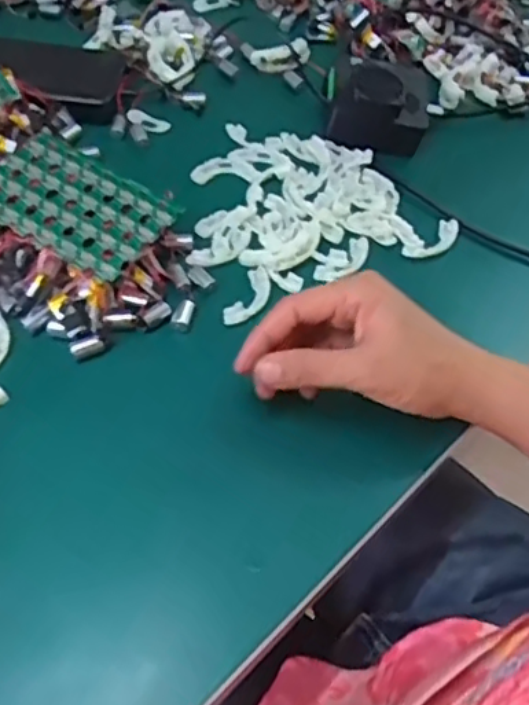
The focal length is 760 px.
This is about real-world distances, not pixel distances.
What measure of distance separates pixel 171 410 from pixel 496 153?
0.38 meters

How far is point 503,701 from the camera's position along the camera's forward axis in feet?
0.90

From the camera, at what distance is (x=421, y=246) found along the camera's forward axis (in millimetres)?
537

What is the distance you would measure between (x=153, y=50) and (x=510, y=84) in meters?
0.31

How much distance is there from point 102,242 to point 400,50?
1.183ft

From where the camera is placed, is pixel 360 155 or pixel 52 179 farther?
pixel 360 155

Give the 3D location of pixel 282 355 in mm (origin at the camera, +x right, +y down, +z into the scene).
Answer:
(10, 1, 428)

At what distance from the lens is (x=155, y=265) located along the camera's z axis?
50.4 cm

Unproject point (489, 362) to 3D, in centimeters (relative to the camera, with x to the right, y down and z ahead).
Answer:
(12.7, 0.5, 43.1)

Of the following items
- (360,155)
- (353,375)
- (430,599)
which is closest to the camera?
(353,375)

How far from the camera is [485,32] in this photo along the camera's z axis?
2.271 feet

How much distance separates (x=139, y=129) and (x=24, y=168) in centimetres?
12.2

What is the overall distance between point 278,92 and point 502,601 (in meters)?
0.43

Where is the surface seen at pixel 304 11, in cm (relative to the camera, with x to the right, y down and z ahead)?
(3.9, -33.3, 72.0)

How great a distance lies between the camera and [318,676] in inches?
19.26

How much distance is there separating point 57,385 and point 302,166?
254 millimetres

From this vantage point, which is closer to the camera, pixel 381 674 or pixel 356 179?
pixel 381 674

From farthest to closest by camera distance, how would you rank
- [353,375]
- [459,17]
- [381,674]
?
[459,17] → [381,674] → [353,375]

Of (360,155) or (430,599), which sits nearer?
(430,599)

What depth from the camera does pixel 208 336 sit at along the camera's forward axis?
489 millimetres

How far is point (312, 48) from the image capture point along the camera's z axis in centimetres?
68.9

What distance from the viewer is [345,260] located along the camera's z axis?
530 millimetres

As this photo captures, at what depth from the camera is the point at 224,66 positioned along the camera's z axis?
0.66m
